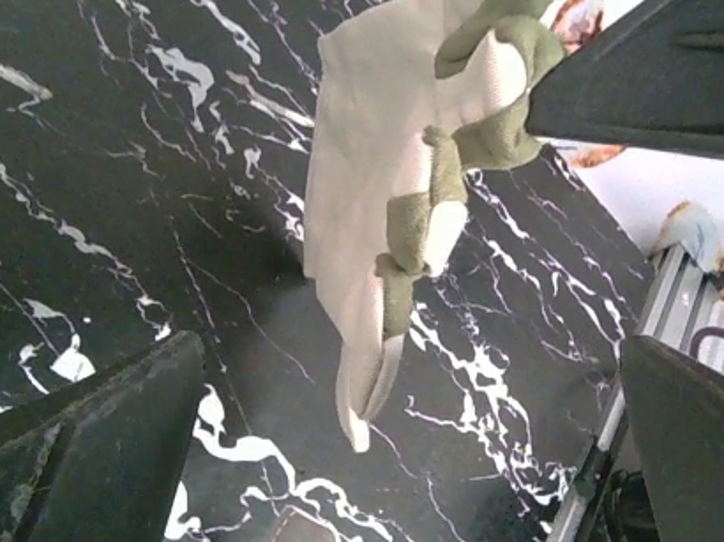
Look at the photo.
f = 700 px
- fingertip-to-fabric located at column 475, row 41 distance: 8.0 cm
